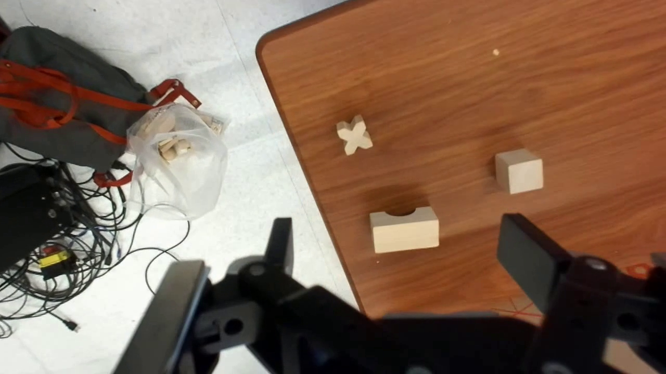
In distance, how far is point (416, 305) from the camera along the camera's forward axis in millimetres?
434

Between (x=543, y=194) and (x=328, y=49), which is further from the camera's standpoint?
(x=543, y=194)

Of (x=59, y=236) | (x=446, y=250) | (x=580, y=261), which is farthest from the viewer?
(x=59, y=236)

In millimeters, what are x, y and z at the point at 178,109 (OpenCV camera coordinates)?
(-382, -193, 942)

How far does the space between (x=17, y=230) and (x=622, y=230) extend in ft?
4.324

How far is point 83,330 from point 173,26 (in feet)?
3.965

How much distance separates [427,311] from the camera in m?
0.437

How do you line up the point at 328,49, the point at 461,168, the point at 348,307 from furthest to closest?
the point at 461,168
the point at 328,49
the point at 348,307

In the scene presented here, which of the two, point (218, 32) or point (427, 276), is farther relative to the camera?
point (218, 32)

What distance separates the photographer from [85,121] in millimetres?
1014

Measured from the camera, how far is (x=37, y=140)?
1.000m

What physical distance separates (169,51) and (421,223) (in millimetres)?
967

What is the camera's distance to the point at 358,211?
38.8 centimetres

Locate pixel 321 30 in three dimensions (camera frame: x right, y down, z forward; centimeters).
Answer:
(-0.9, -13.1, 31.8)

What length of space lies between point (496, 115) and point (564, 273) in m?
0.256

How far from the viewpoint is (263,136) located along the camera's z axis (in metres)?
1.159

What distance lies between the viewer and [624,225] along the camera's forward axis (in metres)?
0.391

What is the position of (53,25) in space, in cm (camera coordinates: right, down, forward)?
(-75.0, -43.9, 102.7)

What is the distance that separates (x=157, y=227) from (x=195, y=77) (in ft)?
1.787

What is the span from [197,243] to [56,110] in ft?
1.881

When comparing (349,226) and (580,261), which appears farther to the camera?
(349,226)

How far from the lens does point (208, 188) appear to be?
0.959 meters

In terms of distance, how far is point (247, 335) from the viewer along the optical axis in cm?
11.5
